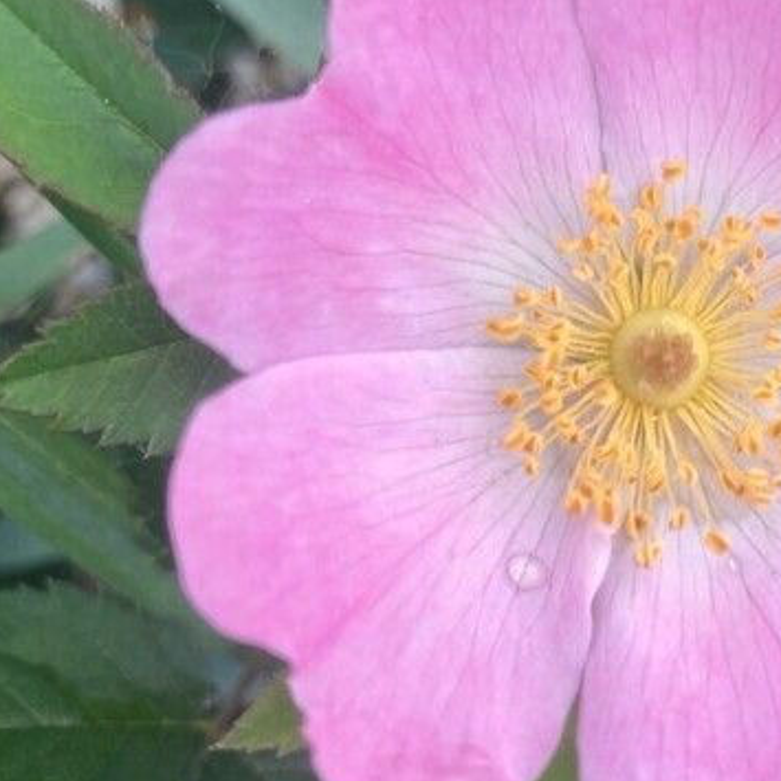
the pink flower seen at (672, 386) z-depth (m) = 0.127
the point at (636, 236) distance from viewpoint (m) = 0.125
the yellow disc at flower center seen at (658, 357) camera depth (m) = 0.126
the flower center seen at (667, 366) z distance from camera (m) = 0.126
